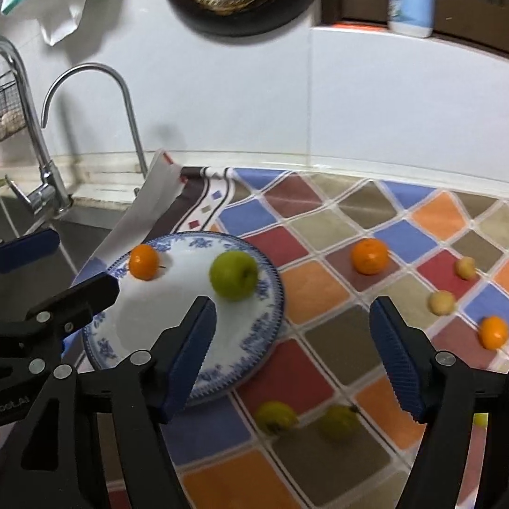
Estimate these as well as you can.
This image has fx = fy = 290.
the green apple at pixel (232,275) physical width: 46 millimetres
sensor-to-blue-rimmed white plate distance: 268 millimetres
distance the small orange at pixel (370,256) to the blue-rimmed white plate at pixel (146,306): 243 millimetres
